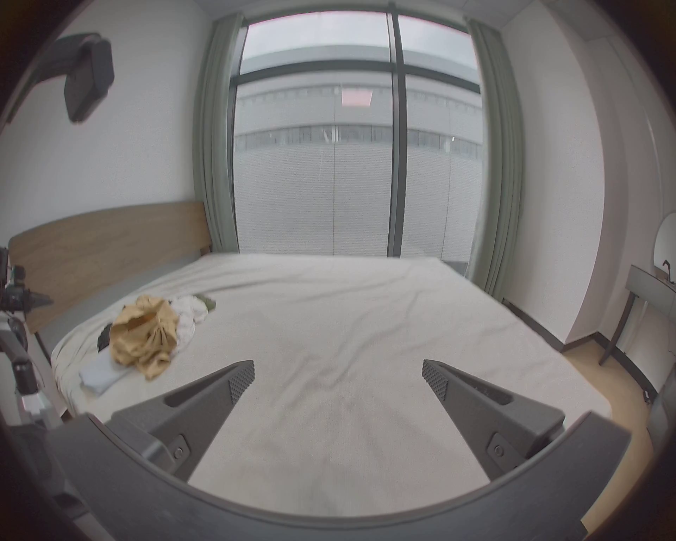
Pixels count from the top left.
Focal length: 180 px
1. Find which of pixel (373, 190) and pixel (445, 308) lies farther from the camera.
pixel (373, 190)
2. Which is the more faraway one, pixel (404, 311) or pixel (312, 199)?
pixel (312, 199)
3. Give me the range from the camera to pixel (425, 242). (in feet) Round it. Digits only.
5
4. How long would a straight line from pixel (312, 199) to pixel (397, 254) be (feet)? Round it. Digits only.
3
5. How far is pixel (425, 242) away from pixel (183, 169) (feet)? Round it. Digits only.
7
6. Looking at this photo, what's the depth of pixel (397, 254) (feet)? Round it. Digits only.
5
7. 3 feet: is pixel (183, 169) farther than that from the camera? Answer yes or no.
yes
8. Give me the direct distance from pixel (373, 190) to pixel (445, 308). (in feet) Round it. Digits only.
4
